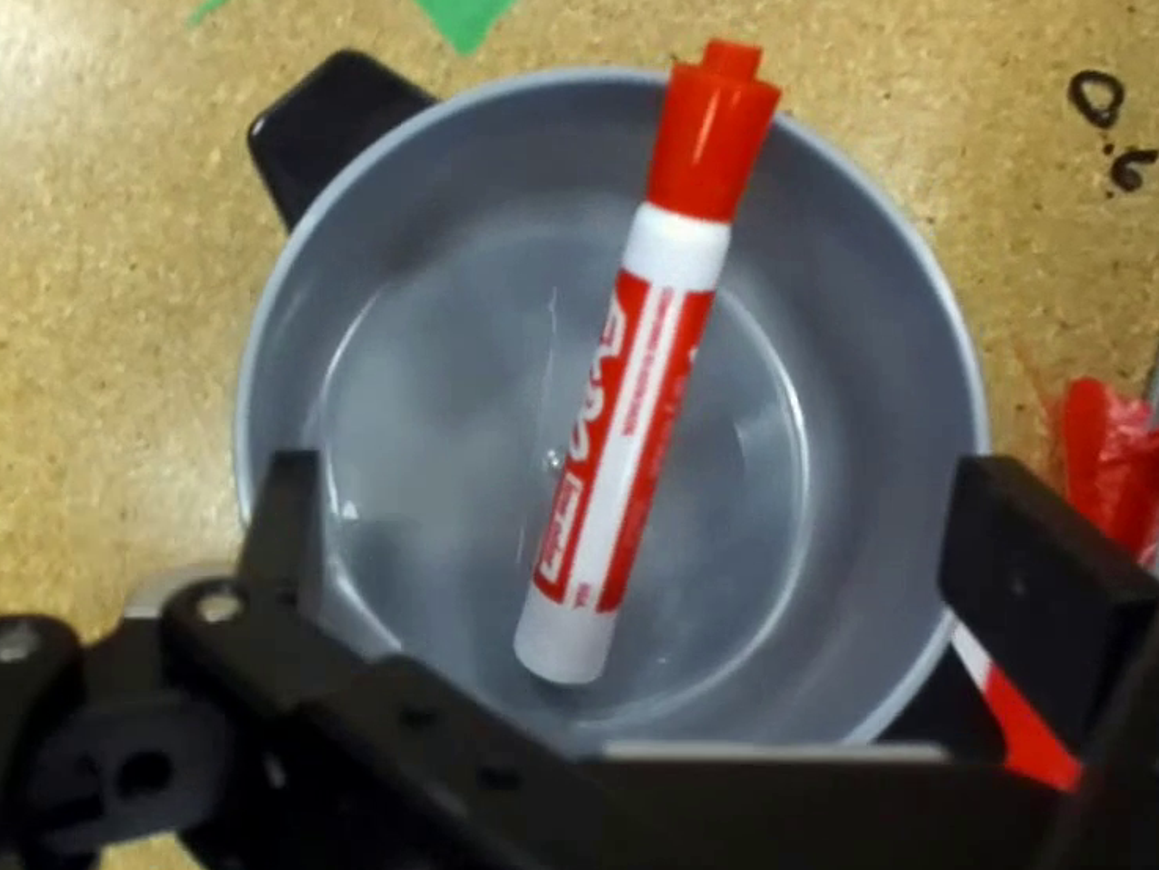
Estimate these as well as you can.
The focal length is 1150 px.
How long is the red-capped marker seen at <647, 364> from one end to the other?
11.9 centimetres
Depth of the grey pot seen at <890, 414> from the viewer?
22.2 centimetres
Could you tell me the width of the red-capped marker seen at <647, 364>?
1.6 centimetres
